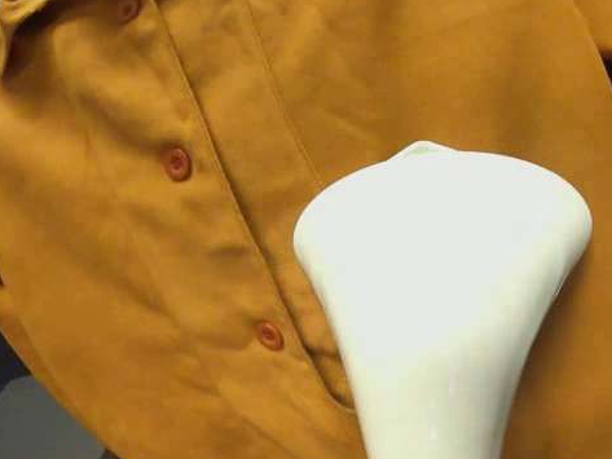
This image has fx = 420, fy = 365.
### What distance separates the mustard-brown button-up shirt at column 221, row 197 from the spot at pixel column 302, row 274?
About 5.1 centimeters, straight-line.

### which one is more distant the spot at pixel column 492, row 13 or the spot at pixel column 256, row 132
The spot at pixel column 256, row 132.

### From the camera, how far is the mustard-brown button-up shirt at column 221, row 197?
I'd estimate 17.9 centimeters.

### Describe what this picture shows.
A mustard-brown garment with a buttoned front is spread out, with a smooth white object that flares out at one end in front of it.

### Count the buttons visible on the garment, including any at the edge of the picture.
There are three buttons visible.

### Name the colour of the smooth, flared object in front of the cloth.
The flared object is white.

